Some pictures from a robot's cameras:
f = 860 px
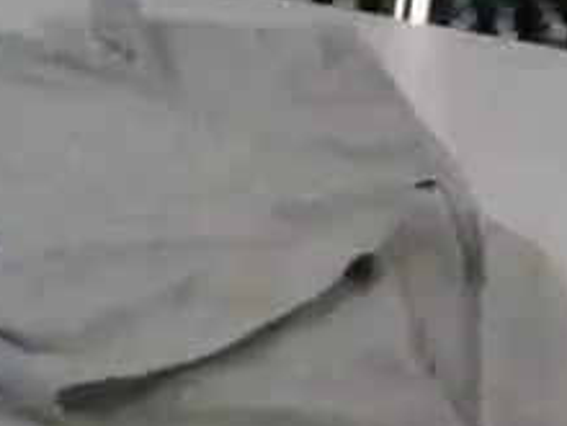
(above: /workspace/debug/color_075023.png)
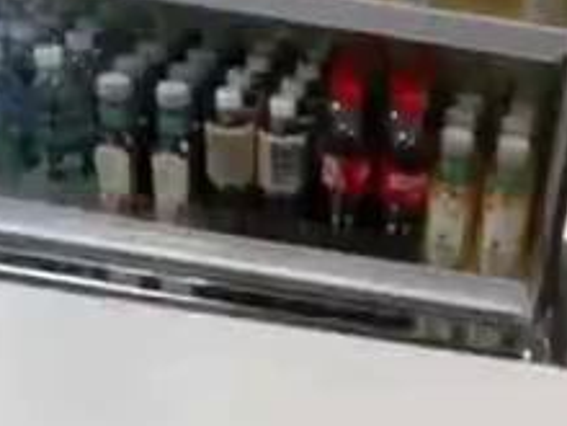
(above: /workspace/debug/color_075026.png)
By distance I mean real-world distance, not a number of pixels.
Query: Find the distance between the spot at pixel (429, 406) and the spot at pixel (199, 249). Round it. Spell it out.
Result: Eighty-nine centimetres.
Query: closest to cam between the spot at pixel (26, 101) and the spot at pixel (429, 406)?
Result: The spot at pixel (429, 406).
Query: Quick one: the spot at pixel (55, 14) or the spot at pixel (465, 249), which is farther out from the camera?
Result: The spot at pixel (55, 14).
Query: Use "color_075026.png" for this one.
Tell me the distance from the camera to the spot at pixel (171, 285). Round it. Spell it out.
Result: One hundred fifteen centimetres.
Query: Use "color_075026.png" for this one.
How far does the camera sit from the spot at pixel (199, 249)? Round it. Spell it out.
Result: One hundred fifteen centimetres.
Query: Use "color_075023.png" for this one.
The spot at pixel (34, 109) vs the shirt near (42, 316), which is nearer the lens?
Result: The shirt near (42, 316).
